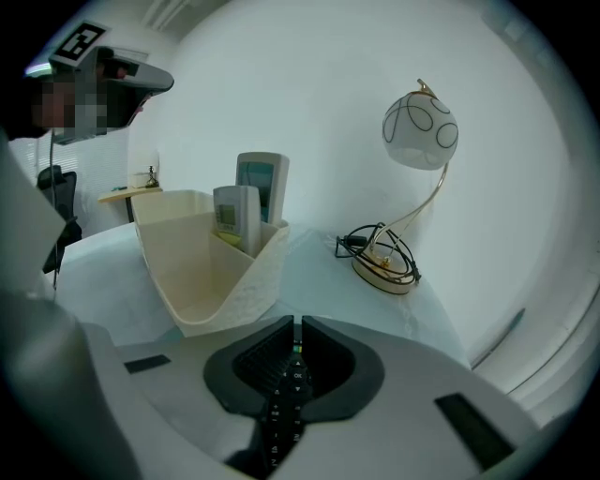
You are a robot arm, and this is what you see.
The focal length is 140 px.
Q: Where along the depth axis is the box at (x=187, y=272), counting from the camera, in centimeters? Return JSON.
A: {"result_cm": 12.1}
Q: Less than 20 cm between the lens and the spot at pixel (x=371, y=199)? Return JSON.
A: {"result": false}
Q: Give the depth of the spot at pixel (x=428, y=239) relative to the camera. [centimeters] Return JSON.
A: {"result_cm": 35.1}
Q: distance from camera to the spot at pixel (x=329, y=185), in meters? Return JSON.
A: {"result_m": 0.435}
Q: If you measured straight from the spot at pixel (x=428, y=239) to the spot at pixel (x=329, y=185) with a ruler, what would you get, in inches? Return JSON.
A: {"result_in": 14.3}
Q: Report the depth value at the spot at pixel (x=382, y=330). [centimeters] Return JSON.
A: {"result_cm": 15.8}
